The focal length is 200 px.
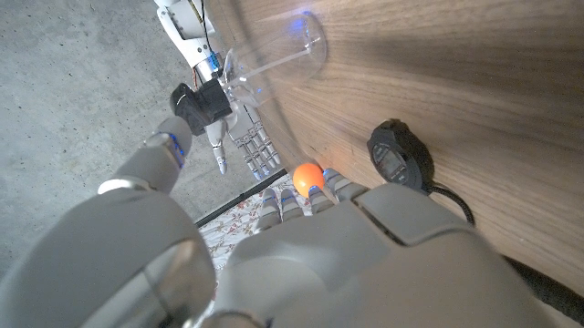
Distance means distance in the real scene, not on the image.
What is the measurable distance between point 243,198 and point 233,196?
0.077 meters

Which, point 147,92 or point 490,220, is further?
point 147,92

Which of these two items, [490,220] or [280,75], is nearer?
[490,220]

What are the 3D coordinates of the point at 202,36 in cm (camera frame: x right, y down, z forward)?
(-16.2, -23.1, 38.8)

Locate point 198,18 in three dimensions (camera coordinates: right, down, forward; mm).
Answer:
(-165, -256, 378)

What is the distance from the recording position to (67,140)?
767 mm

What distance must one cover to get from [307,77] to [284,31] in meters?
0.054

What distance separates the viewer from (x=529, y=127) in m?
0.108

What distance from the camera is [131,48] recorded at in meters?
0.731

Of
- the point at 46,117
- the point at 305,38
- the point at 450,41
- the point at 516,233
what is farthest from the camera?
the point at 46,117

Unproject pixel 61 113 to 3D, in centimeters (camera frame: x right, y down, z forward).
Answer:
(-80.2, -18.1, 72.7)

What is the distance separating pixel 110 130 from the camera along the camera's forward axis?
0.807m

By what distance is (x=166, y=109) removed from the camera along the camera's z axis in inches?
33.74

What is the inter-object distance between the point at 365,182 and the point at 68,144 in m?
1.056

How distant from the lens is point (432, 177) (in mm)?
182

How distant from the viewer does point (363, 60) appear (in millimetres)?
190

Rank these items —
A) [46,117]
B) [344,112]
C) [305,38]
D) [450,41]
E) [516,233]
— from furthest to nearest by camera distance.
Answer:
[46,117] > [344,112] > [305,38] > [516,233] > [450,41]

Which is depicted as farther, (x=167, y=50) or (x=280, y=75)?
(x=167, y=50)

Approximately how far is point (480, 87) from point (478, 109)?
13 mm

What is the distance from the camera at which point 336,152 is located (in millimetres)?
353

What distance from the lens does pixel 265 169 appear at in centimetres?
52.7

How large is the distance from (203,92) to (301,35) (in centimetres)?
11.9

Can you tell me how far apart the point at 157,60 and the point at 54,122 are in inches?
16.12
